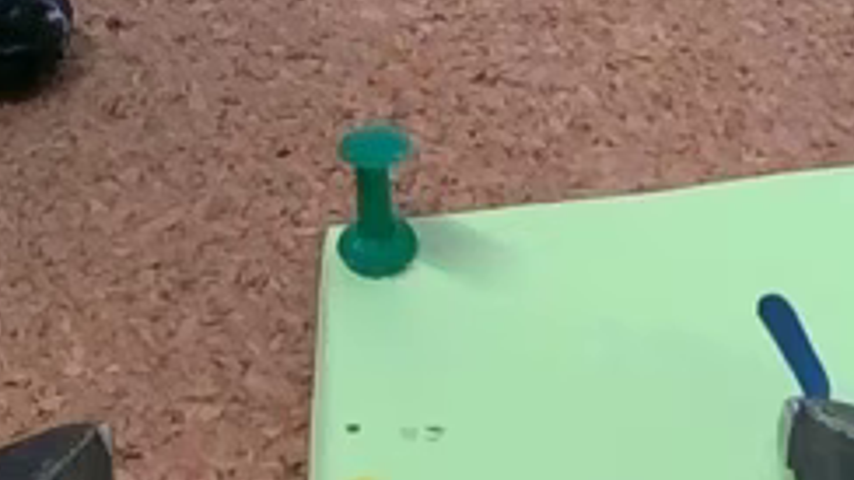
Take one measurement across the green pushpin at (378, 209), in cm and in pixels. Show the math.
True size: about 1.4 cm
Edge pixels: (378, 124), (378, 278)
Apparent size = 278 - 124 = 154 px
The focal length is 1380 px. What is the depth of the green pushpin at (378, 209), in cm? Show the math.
Depth = focal length * true size / apparent size = 1380 * 1.4 / 154 = 12.5 cm
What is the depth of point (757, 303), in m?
0.122
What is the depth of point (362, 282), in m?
0.130
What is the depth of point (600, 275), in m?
0.127
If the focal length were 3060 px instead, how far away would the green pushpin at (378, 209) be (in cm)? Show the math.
Depth = focal length * true size / apparent size = 3060 * 1.4 / 154 = 27.8 cm
